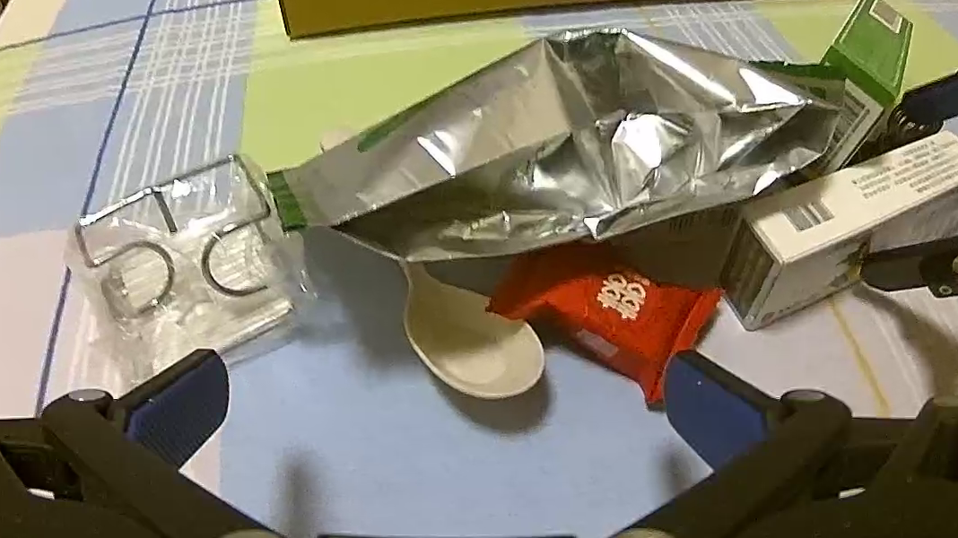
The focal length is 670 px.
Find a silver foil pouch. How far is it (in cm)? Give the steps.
Pixel: (578, 154)
Endpoints: (542, 40), (597, 240)
Size in pixels = sqrt((597 - 542)^2 + (240 - 40)^2) = 207 px
Physical size ≈ 6.3 cm
Distance from the camera = focal length * physical size / size in pixels = 670 * 6.3 / 207 = 20.4 cm
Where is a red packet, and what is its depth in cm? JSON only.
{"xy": [604, 313], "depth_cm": 19.4}
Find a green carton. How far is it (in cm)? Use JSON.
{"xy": [870, 64], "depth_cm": 19.3}
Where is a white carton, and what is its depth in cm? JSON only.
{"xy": [853, 223], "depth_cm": 19.4}
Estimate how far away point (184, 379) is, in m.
0.119
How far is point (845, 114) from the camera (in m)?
0.202
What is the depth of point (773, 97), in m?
0.190
